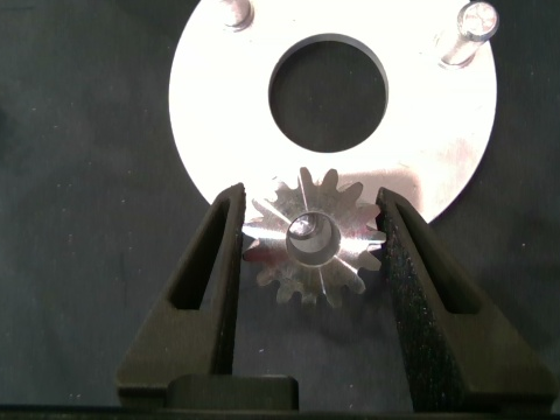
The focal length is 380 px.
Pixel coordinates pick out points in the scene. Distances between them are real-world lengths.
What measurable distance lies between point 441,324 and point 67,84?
18.4cm

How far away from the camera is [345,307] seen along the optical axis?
0.168 m

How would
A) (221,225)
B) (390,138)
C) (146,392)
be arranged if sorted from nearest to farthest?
(146,392)
(221,225)
(390,138)

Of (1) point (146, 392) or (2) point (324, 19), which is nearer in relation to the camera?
(1) point (146, 392)

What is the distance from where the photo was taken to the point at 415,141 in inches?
6.16

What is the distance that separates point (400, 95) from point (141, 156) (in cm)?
11.7

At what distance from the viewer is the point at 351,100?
0.165 m

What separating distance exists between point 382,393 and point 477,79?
14.1 cm

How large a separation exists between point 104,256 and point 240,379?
0.445ft

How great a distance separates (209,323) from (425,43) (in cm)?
14.4

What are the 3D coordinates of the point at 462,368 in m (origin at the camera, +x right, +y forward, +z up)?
(0.032, 0.067, -0.028)

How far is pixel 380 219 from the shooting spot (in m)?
0.123

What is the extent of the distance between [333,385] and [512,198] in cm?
11.3

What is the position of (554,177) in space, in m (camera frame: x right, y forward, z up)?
(0.117, 0.160, 0.014)

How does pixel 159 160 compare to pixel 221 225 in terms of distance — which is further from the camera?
pixel 159 160

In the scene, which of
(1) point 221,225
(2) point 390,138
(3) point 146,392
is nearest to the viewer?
(3) point 146,392

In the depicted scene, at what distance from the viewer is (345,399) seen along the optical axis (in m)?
0.169

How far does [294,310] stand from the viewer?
170mm

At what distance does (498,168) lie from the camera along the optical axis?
16.1cm

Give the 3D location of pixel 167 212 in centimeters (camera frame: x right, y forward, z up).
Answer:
(-5.1, 17.2, -0.1)

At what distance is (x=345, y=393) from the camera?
0.169m

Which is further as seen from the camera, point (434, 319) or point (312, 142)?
point (312, 142)

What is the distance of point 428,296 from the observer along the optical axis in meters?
0.082
